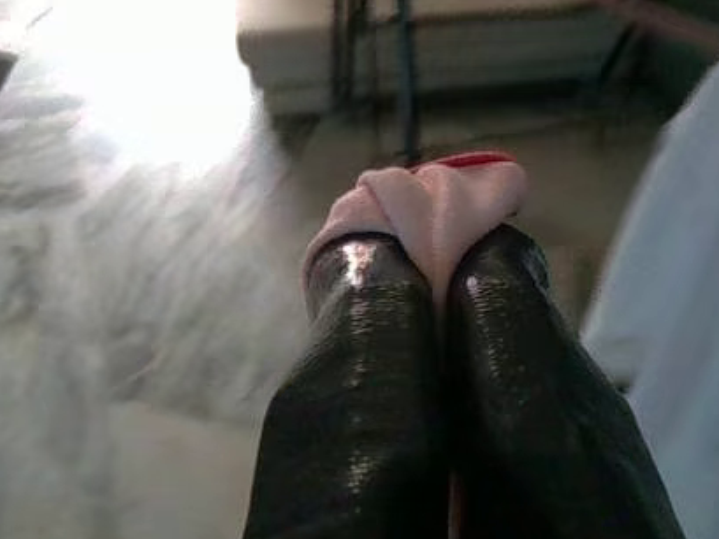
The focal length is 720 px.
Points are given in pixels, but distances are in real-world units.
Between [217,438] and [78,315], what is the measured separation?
0.290m

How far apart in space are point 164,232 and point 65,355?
0.254 metres

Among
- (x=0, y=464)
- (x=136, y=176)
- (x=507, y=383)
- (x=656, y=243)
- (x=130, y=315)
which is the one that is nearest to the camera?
(x=507, y=383)

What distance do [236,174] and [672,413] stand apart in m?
0.866

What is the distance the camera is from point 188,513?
808 millimetres

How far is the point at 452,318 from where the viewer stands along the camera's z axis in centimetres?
7.4

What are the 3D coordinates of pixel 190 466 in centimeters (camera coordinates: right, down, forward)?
(-19.2, 22.5, 84.3)

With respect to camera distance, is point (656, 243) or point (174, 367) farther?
point (174, 367)

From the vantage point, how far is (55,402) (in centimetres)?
90.3

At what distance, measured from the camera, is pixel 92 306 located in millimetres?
1010

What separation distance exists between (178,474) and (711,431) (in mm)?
571

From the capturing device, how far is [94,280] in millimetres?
1047

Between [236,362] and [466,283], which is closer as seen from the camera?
[466,283]

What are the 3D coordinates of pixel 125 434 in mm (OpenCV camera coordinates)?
(-276, 195, 871)

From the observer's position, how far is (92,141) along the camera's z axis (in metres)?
1.312

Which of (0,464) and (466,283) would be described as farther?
(0,464)

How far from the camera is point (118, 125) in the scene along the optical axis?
1352mm

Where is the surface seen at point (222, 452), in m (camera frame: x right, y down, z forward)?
(-0.158, 0.211, 0.853)

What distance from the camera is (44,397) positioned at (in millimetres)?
907

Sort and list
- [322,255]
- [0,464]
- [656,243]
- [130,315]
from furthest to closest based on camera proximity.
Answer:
[130,315] > [0,464] > [656,243] > [322,255]

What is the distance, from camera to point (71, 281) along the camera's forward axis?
1048 mm

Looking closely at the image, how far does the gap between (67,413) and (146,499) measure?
0.159 m

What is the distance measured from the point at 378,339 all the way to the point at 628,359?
1.747 feet
